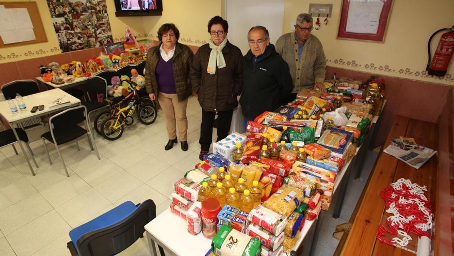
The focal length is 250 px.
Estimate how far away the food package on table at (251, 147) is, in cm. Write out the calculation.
Opposite edges: (255, 133), (247, 164)
Real size ≈ 23.8 cm
Size in the image = √((255 − 247)² + (164 − 133)²) = 32 px
Depth = focal length × real size ÷ size in the image = 250 × 23.8 ÷ 32 = 185.9 cm
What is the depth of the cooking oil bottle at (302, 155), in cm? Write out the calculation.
Opposite edges: (302, 147), (302, 162)
Real size ≈ 10.8 cm
Size in the image = 162 − 147 = 15 px
Depth = focal length × real size ÷ size in the image = 250 × 10.8 ÷ 15 = 180.0 cm
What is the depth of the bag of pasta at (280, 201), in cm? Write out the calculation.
Opposite edges: (296, 187), (273, 211)
Real size ≈ 18.4 cm
Size in the image = √((296 − 273)² + (211 − 187)²) = 33 px
Depth = focal length × real size ÷ size in the image = 250 × 18.4 ÷ 33 = 139.4 cm
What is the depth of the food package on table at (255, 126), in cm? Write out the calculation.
Opposite edges: (246, 125), (264, 128)
Real size ≈ 15.7 cm
Size in the image = √((264 − 246)² + (128 − 125)²) = 18 px
Depth = focal length × real size ÷ size in the image = 250 × 15.7 ÷ 18 = 218.1 cm
